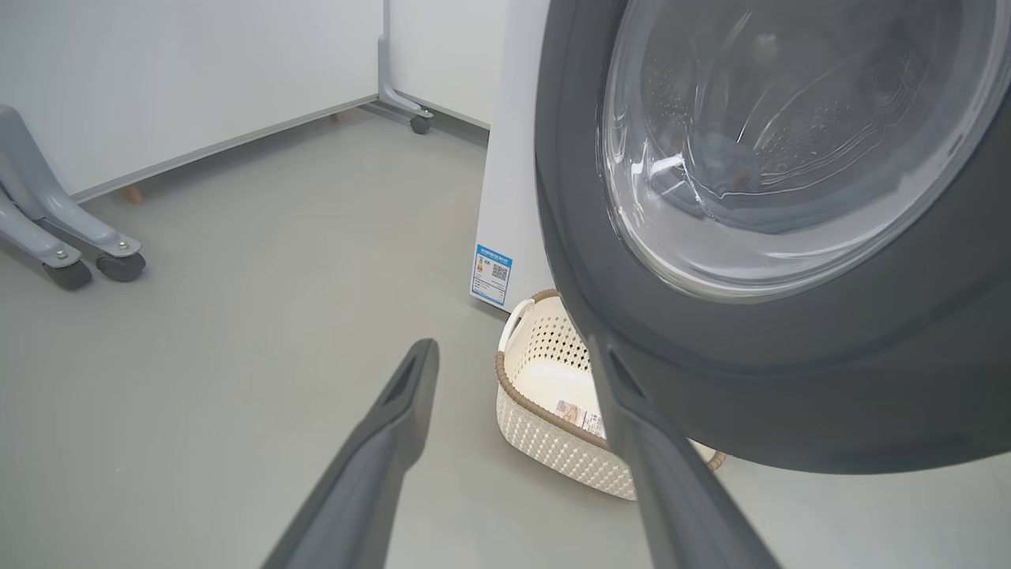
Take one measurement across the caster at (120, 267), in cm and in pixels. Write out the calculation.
Physical span ≈ 7.2 cm
Edge pixels: (96, 267), (144, 267)
Span in the image = 144 - 96 = 48 px
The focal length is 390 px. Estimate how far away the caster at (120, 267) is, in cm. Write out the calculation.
Depth = focal length * physical span / span in the image = 390 * 7.2 / 48 = 58.5 cm
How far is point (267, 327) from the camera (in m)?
0.592
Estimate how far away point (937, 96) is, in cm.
31.8
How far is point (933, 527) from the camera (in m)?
0.543
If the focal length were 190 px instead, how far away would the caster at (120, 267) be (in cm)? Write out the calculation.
Depth = focal length * physical span / span in the image = 190 * 7.2 / 48 = 28.5 cm
